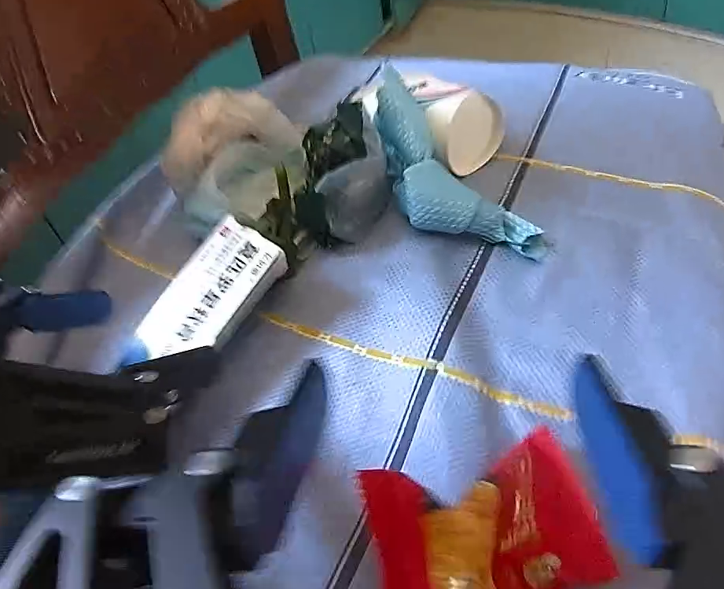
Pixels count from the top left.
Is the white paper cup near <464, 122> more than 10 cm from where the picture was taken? Yes.
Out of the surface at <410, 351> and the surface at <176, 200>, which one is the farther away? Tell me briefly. The more distant is the surface at <176, 200>.
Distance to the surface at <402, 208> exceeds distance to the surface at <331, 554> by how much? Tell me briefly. 10.5 cm behind.
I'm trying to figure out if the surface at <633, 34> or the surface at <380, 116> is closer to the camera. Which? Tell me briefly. Looks like the surface at <380, 116>.
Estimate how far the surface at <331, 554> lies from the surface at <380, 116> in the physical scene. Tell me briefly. About 21.7 cm apart.
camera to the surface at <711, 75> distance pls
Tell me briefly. It's roughly 100.0 cm from the lens.
